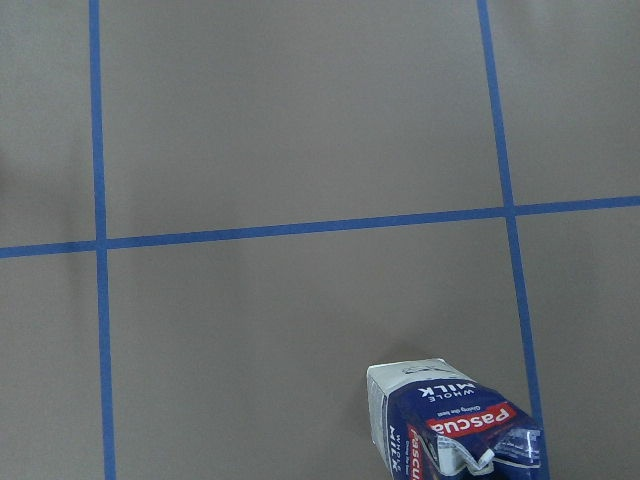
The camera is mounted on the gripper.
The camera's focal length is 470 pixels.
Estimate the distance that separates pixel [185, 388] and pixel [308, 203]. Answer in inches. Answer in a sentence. The real-world distance between pixel [185, 388] and pixel [308, 203] is approximately 8.3 in.
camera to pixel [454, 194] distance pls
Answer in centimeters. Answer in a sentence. Measured from the camera, pixel [454, 194] is 46.5 cm away.
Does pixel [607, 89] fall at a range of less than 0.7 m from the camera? Yes.
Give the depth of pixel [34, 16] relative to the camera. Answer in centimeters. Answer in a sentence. Pixel [34, 16] sits 47.2 cm from the camera.
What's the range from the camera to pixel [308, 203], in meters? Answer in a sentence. The estimated depth of pixel [308, 203] from the camera is 0.460 m.
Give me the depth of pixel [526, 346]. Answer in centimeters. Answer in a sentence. The camera sees pixel [526, 346] at a depth of 45.1 cm.
